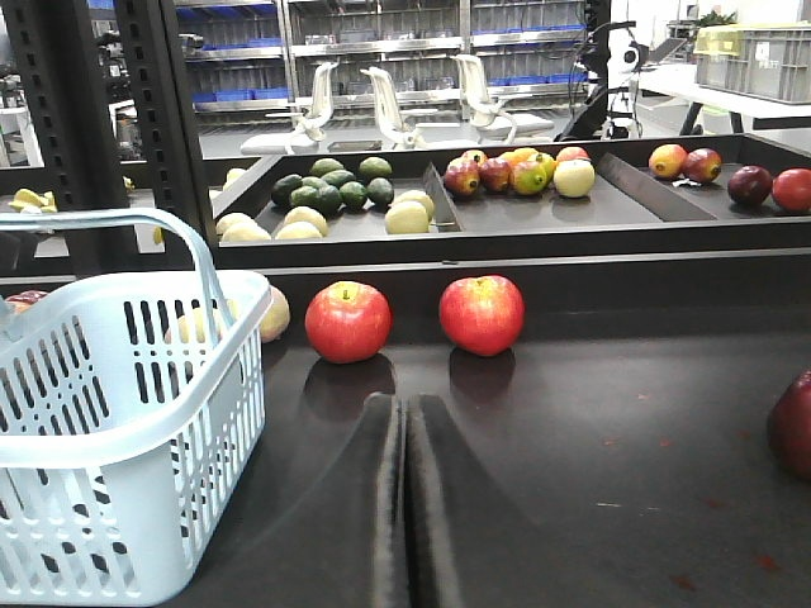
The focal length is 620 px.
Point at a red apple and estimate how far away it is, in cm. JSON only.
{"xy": [483, 307], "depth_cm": 68.2}
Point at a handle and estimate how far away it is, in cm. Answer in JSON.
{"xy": [20, 222], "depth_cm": 41.7}
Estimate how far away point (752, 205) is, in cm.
117.8
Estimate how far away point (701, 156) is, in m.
1.322
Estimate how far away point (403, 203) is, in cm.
105.2
